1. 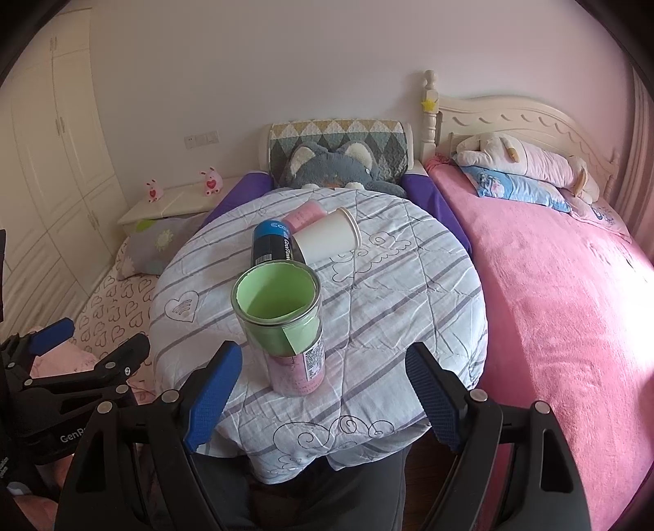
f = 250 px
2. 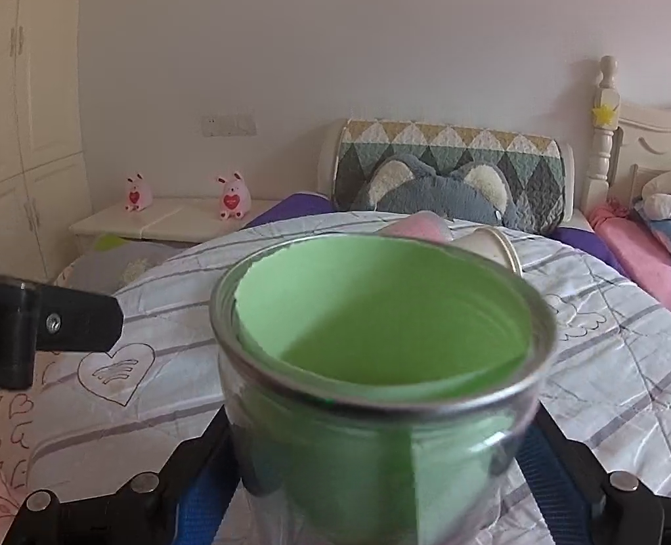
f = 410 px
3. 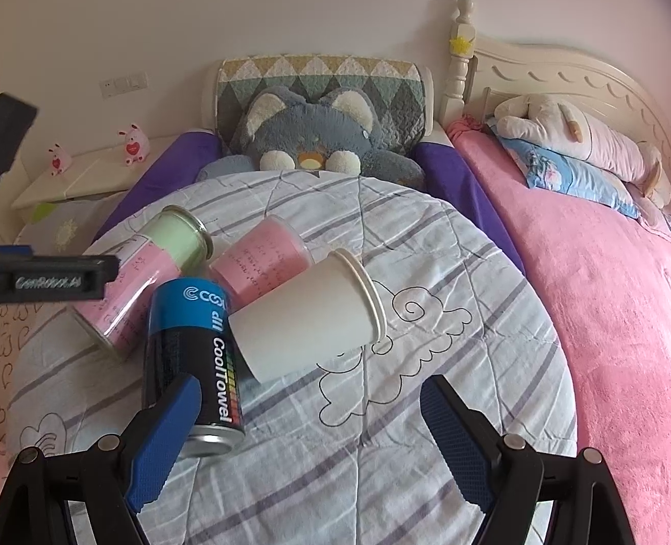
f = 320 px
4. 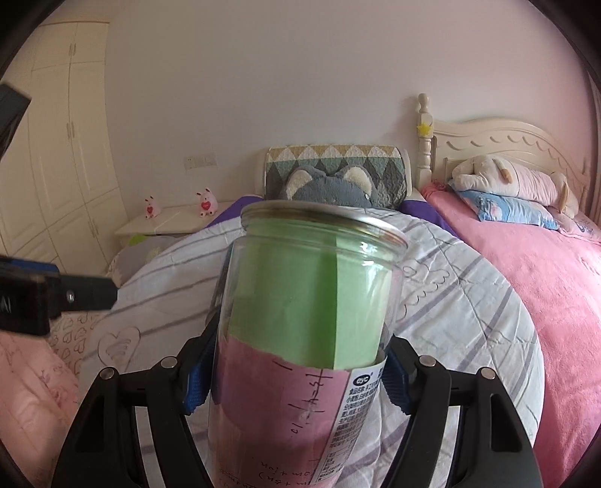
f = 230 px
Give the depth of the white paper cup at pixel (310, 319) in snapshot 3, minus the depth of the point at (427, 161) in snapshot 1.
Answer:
-95.2 centimeters
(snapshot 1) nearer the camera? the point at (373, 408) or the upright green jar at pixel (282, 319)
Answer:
the upright green jar at pixel (282, 319)
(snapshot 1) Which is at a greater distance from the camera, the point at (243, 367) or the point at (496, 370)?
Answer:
the point at (496, 370)
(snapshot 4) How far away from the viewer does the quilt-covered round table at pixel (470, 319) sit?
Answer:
17.8 centimeters
